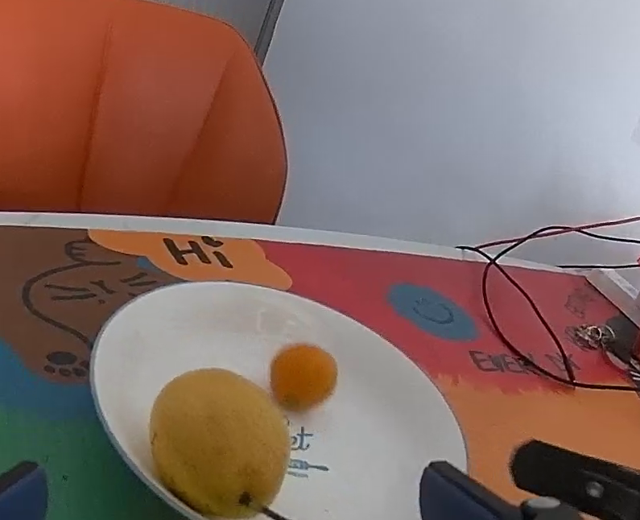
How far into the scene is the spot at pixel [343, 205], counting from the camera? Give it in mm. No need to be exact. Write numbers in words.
one thousand five hundred ninety-six millimetres
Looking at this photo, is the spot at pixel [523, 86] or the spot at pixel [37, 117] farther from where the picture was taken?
the spot at pixel [523, 86]
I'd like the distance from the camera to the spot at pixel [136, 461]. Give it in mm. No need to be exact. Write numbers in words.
two hundred twenty-four millimetres
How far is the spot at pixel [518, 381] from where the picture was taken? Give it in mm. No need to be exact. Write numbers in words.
four hundred ninety-eight millimetres
